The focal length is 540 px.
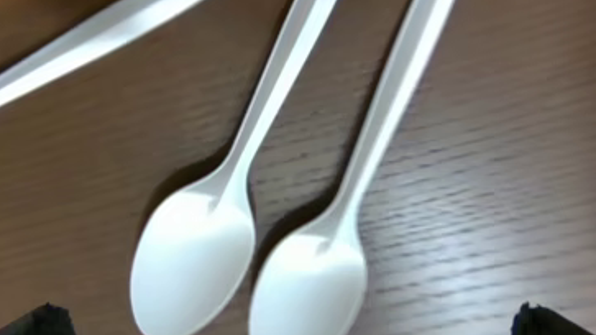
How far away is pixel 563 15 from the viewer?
164 mm

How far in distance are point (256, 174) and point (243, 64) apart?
0.04 metres

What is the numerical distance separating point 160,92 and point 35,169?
0.05 m

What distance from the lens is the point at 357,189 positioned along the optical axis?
0.602 feet

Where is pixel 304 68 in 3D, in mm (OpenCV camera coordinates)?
(2, -32, 170)

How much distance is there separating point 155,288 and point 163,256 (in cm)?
1.3

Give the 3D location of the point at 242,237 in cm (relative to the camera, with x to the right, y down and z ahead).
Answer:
(-1.9, 2.4, 18.4)

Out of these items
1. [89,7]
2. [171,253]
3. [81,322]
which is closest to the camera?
[89,7]

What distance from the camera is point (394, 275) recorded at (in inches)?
7.85

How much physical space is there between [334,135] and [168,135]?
0.06m

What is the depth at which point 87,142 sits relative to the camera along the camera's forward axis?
7.01 inches

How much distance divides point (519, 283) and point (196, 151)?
0.13 m

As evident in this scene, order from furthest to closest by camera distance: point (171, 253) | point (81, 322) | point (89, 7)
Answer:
1. point (81, 322)
2. point (171, 253)
3. point (89, 7)

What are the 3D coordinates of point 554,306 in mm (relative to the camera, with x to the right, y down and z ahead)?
(97, 53, 206)

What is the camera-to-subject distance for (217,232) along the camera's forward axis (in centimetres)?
18.3

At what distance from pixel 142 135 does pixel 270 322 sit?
3.16 inches

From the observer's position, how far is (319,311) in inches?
7.71

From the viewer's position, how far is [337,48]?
0.550ft

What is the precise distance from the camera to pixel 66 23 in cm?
16.3

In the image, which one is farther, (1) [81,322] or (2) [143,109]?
(1) [81,322]

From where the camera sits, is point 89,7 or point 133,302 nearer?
point 89,7

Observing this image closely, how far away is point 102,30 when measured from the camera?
0.536 feet
